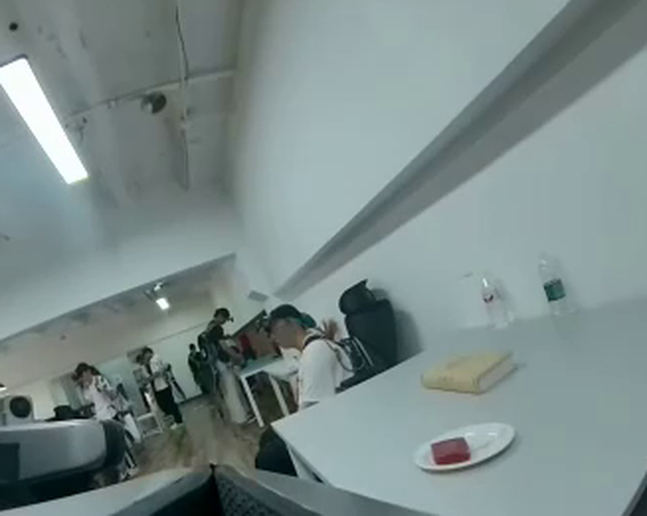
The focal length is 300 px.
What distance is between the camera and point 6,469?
0.064 metres

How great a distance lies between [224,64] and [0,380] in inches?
215.62

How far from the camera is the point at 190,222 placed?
3259 mm

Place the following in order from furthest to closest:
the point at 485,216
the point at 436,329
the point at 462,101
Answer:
the point at 436,329 > the point at 485,216 > the point at 462,101

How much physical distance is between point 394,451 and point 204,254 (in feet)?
10.121

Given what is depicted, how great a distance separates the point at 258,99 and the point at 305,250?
3.785ft

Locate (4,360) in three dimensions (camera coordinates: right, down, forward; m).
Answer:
(-4.941, 1.426, 2.761)

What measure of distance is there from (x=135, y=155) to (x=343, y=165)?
7.167 feet

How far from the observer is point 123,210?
2.968 meters

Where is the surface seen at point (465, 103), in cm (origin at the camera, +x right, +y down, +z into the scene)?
(47.1, -49.4, 96.5)

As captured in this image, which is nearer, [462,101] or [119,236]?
[462,101]

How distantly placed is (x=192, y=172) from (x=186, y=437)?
3488 millimetres

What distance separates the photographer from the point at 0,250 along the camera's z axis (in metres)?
2.195

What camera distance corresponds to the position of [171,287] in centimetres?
431.0

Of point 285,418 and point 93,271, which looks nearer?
point 285,418

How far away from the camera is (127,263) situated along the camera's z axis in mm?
2810

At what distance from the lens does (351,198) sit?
1.647 m

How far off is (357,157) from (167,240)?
246.2 centimetres

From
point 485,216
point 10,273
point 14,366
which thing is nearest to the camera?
point 485,216

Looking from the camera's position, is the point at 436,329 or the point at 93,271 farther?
the point at 93,271

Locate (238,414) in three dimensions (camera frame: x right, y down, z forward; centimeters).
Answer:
(-101.8, 202.0, 341.6)

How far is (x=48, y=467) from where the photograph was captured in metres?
0.073

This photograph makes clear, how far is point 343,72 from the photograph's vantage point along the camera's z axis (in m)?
1.368
